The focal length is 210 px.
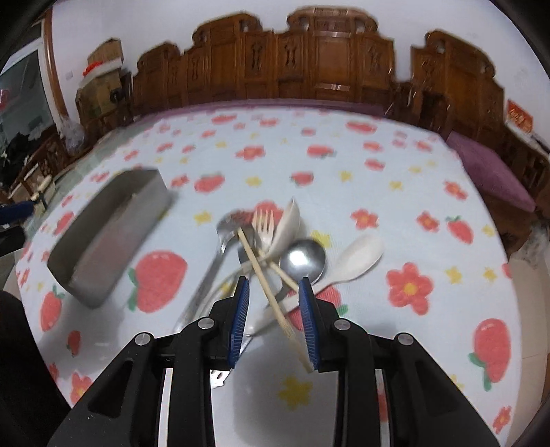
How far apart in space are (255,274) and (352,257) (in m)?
0.097

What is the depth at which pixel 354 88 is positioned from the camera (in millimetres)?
908

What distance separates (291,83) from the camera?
1.012 meters

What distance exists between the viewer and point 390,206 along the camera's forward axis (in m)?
0.248

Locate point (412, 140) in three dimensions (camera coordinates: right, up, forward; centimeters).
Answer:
(33.5, 22.3, 39.8)

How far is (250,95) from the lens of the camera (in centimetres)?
112.6

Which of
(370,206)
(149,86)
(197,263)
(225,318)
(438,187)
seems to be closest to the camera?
(225,318)

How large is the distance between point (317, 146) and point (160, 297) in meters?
0.353

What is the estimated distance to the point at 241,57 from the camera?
99.5 cm

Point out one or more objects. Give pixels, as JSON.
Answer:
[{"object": "pale chopstick", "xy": [266, 284]}]

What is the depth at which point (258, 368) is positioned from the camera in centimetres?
14.1

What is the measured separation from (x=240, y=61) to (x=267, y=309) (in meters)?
1.446

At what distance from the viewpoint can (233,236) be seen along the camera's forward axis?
8.59 inches

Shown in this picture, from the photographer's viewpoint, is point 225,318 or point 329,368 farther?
point 225,318

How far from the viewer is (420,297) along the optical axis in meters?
0.163

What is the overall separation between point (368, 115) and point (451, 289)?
3.098 ft

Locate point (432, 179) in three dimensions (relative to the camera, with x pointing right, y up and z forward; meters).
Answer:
(0.278, 0.092, 0.287)

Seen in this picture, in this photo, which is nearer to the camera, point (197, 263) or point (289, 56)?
point (197, 263)
